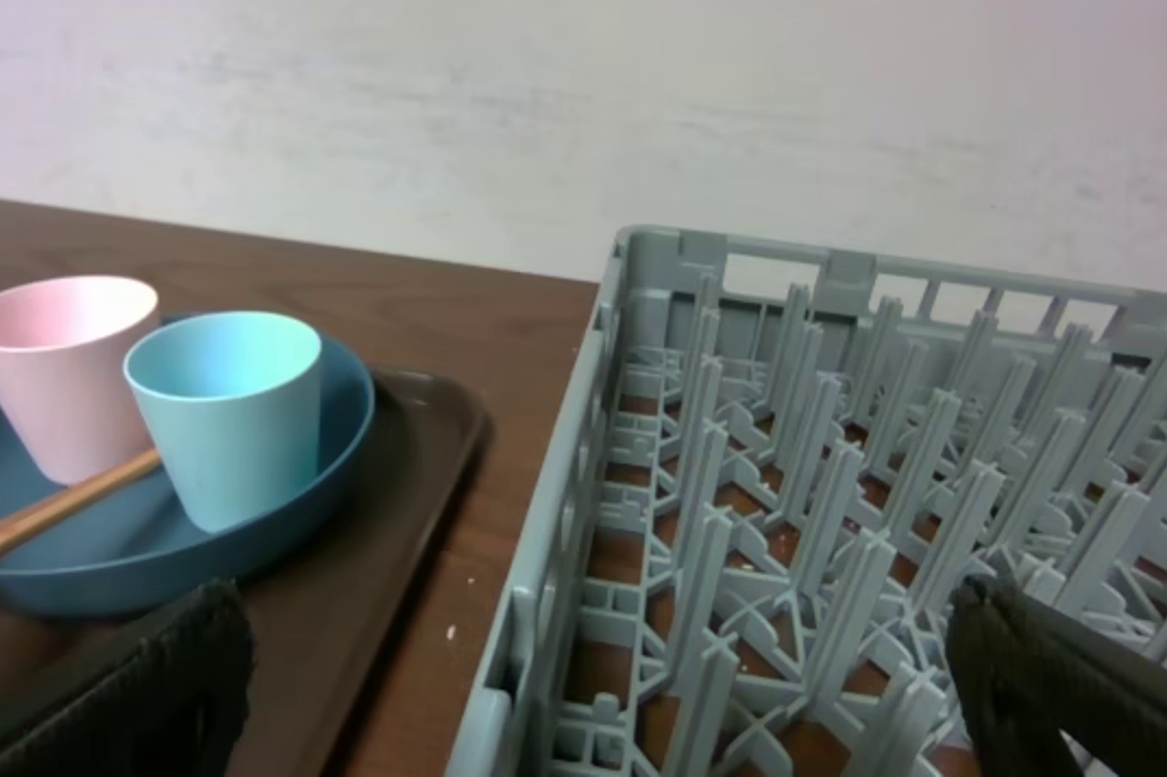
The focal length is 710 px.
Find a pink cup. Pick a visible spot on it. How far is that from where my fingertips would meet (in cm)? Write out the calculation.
Where the fingertips would meet: pixel (581, 641), depth ≈ 9.5 cm
Pink cup: pixel (40, 351), depth ≈ 28.5 cm
Ahead = object depth - fingertip depth = 28.5 - 9.5 = 19.0 cm
Right of the fingertips ≈ -22.1 cm
Down from the fingertips ≈ -4.7 cm
Total distance = √(ahead² + right² + down²) = √(19.0² + (-22.1)² + (-4.7)²) = 29.5 cm
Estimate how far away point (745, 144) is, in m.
0.549
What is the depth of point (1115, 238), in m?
0.540
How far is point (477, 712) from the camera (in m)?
0.157
